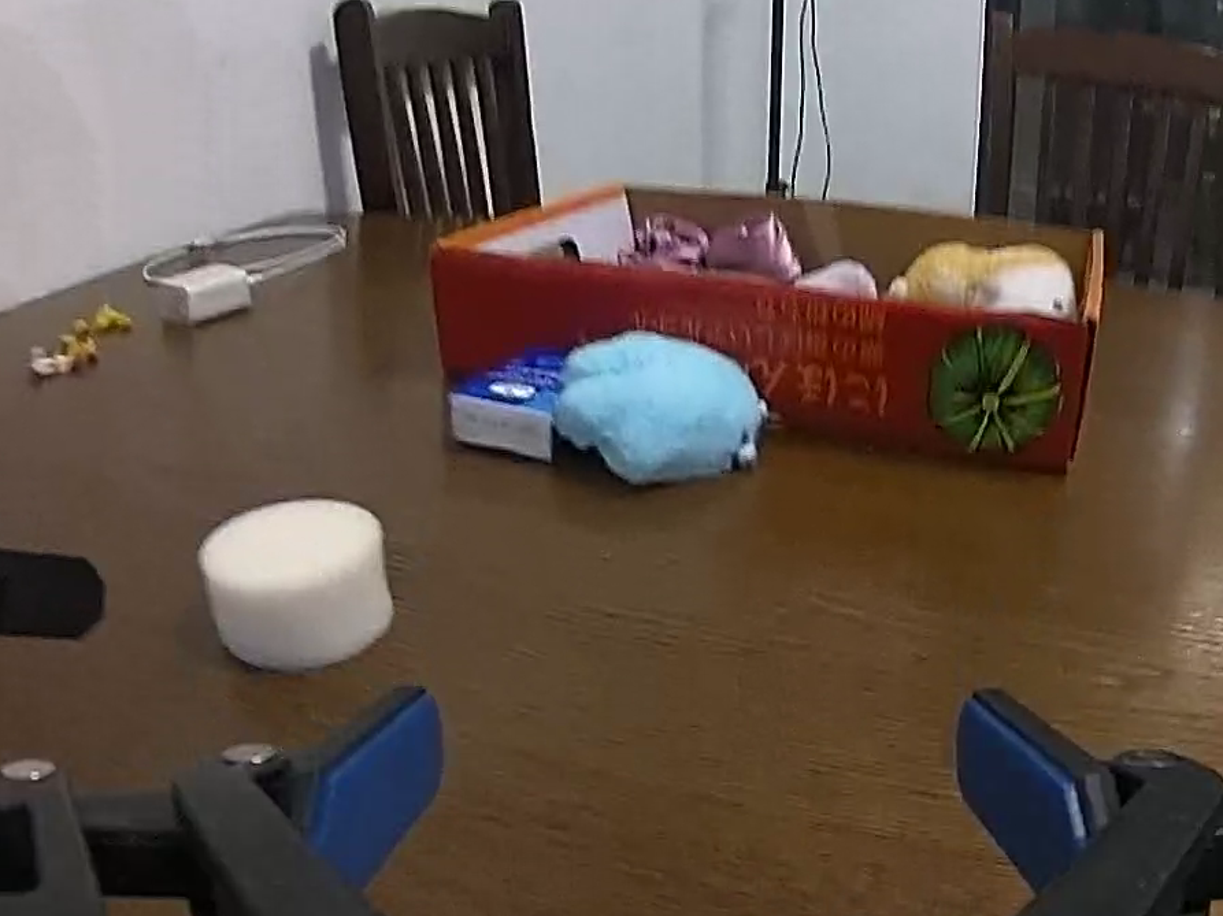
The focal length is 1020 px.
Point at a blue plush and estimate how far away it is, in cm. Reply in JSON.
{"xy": [666, 407], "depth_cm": 40.6}
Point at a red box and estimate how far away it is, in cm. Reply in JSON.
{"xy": [855, 370], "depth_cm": 44.1}
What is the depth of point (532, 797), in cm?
24.7
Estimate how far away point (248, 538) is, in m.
0.300
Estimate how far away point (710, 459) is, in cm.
41.4
